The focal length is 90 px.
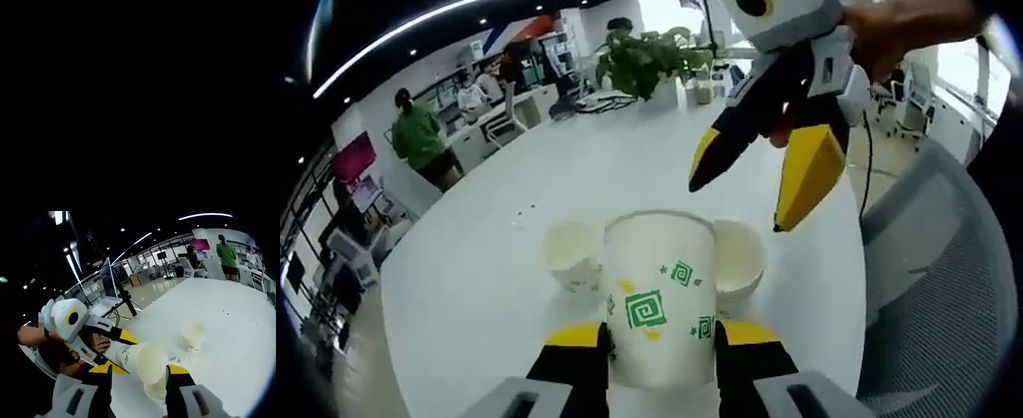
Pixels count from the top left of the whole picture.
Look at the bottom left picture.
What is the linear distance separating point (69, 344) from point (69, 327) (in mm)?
46

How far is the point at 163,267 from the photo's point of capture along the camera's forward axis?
155.43 inches

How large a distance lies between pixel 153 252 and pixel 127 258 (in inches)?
73.09

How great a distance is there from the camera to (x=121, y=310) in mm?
2816

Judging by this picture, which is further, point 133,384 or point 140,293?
point 140,293

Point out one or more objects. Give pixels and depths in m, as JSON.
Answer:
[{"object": "held cup", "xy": [140, 359], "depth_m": 0.117}]

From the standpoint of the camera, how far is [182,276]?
3.274 meters

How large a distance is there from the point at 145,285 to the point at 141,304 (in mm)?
2175

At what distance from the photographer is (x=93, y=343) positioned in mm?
188

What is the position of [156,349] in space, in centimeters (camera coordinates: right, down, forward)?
(2.8, 4.5, 13.6)

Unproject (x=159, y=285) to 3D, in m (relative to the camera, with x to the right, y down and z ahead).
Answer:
(0.841, -1.493, 3.506)

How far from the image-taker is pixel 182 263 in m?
1.657

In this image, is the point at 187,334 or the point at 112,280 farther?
the point at 112,280

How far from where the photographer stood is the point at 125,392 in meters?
0.224

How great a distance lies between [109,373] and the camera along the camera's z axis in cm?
8.4

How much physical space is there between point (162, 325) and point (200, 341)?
0.237m

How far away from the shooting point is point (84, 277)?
4302 millimetres

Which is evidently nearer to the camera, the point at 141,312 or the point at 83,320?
the point at 83,320
